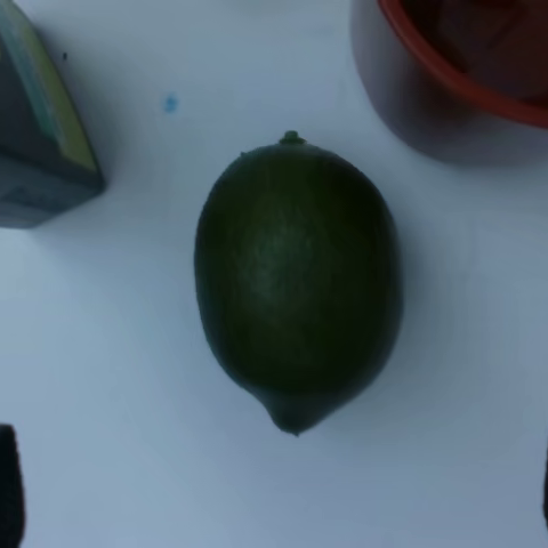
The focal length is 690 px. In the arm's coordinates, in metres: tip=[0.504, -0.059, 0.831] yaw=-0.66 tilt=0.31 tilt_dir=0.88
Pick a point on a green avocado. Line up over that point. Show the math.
Green avocado: pixel (296, 281)
Going straight down, the gripper lands at: (276, 378)
Error right in the picture ~ 0.005 m
Error up in the picture ~ 0.026 m
Picture right, in the arm's axes = (cos(yaw), sin(yaw)) = (cos(-0.66), sin(-0.66)) = (0.790, -0.613)
Picture up, in the arm's axes = (-sin(yaw), cos(yaw)) = (0.613, 0.790)
Move = error right * picture right + error up * picture up = 0.005 * (0.790, -0.613) + 0.026 * (0.613, 0.790) = (0.020, 0.017) m
New position = tip + move = (0.504, -0.059) + (0.020, 0.017) = (0.524, -0.042) m
Distance to move = sqrt(0.020**2 + 0.017**2) = 0.026 m
Lined up before moving (within 0.02 m)? 0.026 >= 0.02, so no
